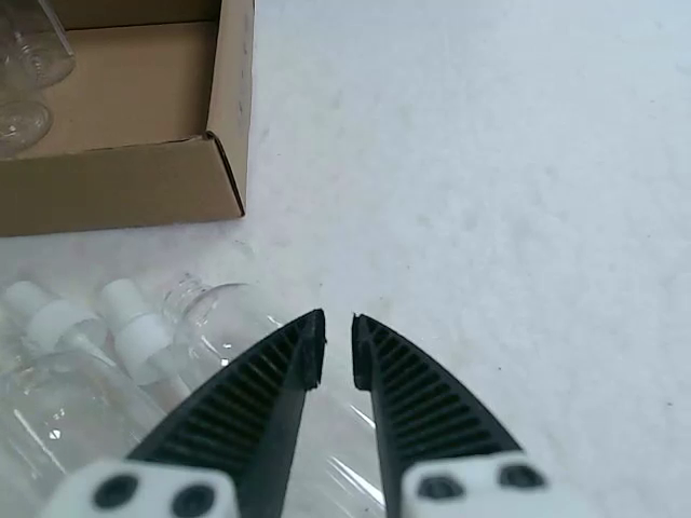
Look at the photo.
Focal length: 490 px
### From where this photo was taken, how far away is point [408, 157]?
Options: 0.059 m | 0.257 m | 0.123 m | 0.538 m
0.257 m

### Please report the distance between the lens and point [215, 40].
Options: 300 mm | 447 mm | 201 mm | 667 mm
300 mm

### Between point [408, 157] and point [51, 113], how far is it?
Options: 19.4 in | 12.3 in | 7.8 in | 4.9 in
7.8 in

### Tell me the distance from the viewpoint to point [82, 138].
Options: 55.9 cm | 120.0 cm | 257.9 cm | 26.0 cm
26.0 cm

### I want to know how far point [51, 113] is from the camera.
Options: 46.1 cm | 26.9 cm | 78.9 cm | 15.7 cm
26.9 cm

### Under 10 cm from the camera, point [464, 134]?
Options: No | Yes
No

